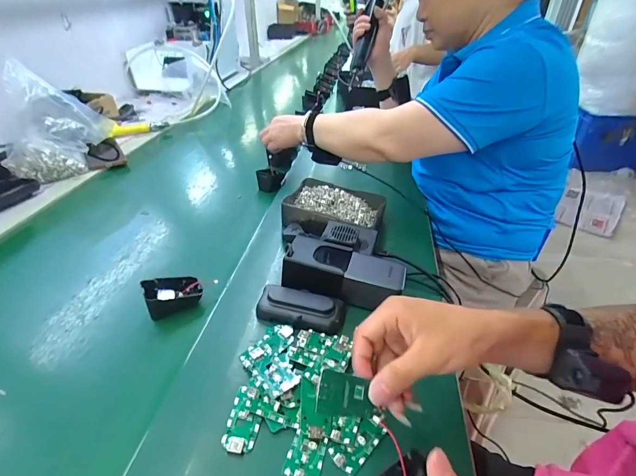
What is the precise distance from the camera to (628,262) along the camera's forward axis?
170.5 cm

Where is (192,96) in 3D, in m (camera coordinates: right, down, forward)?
(-0.441, -0.497, 1.256)

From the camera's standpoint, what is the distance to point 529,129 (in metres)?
0.57

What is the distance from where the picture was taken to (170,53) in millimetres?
1372

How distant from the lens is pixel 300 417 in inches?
12.92

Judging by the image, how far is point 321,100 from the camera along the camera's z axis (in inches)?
51.27

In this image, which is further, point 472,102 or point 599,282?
point 599,282

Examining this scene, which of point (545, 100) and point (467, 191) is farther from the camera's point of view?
point (467, 191)

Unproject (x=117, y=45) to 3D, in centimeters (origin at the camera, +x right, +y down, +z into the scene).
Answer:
(-69.0, -66.2, 123.9)

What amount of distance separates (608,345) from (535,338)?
81 mm

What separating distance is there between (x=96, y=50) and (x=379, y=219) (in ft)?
3.72

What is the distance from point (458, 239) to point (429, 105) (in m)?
0.27

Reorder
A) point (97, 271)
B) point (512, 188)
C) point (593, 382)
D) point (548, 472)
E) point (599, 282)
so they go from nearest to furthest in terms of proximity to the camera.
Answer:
point (593, 382) → point (548, 472) → point (97, 271) → point (512, 188) → point (599, 282)

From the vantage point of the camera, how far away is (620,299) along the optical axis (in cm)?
167.9

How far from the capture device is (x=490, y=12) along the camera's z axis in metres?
0.64

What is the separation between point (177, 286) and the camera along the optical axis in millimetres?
469

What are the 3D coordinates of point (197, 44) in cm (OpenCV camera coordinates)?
(-47.0, -76.0, 140.2)

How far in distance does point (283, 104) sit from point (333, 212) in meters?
2.21

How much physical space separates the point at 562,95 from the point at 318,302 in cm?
51.8

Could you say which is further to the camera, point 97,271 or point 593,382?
point 97,271

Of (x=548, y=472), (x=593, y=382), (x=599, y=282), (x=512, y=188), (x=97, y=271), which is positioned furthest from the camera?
(x=599, y=282)

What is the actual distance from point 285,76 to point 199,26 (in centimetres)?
112.9

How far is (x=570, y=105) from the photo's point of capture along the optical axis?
57.5 cm
